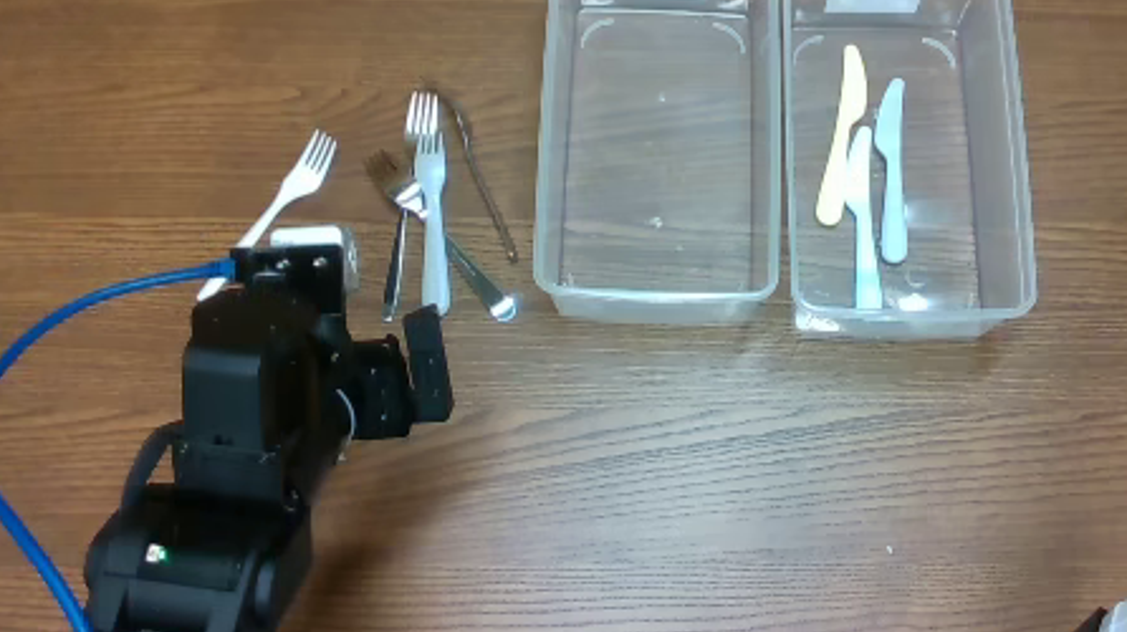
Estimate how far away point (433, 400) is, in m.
0.692
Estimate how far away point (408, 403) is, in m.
0.679
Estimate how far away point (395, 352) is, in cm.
66.0
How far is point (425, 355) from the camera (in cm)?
68.0
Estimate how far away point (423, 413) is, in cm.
69.6
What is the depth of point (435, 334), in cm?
68.1
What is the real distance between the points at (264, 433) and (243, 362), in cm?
3.9
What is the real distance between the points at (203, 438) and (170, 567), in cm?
6.3
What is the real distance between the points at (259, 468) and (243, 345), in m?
0.063
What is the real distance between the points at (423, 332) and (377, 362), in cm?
3.4
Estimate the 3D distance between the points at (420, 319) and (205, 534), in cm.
19.9
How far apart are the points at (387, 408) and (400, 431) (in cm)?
1.6
